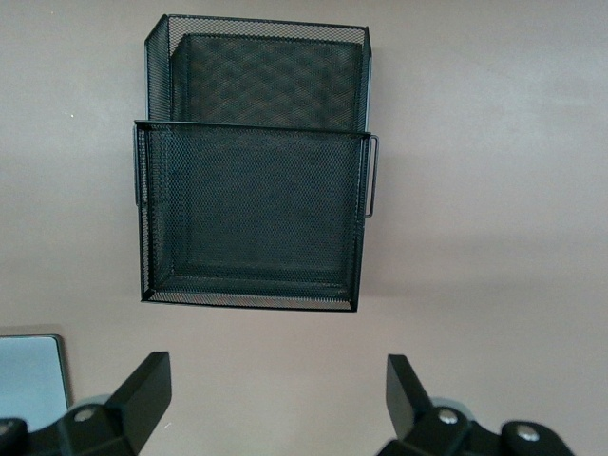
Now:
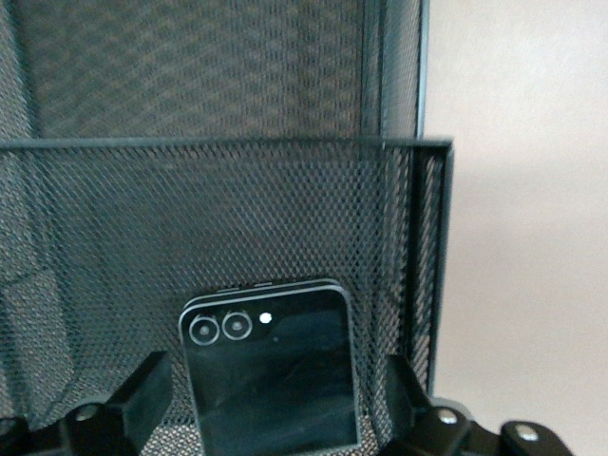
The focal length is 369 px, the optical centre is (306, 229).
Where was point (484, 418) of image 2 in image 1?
[419, 314]
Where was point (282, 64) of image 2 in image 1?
[313, 100]
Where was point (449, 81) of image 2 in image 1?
[400, 113]
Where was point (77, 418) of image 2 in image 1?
on the gripper
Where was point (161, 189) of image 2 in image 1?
[245, 159]
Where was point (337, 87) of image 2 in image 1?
[340, 113]
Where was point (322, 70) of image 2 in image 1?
[333, 104]
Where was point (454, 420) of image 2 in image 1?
on the gripper
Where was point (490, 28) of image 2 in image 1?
[422, 87]
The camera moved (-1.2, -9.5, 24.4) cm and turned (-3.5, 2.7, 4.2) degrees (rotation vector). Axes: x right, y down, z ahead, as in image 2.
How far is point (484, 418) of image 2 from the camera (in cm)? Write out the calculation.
Same point in image 1: (419, 314)
Lens distortion: small
Corrected for the turn = (419, 314) rotated by (3.5, -2.7, -4.2) degrees = (404, 282)
Disparity in y = 282 − 418 = -136 px
Pixels from centre = 282 − 229 = 53 px
Depth = (focal length × move down − pixels from centre × move ahead) ÷ disparity = (369 × (-9.5) − 53 × 24.4) ÷ (-136) = (-3505.5 − 1293.2) ÷ (-136) = -4798.7 ÷ (-136) = 35.3 cm
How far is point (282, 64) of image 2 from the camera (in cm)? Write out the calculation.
Same point in image 1: (313, 100)
Lens distortion: small
Corrected for the turn = (313, 100) rotated by (3.5, -2.7, -4.2) degrees = (285, 74)
Disparity in y = 74 − 64 = 10 px
Pixels from centre = 74 − 229 = -155 px
Depth = (focal length × move down − pixels from centre × move ahead) ÷ disparity = (369 × (-9.5) − (-155) × 24.4) ÷ 10 = (-3505.5 − (-3782)) ÷ 10 = 276.5 ÷ 10 = 27.6 cm
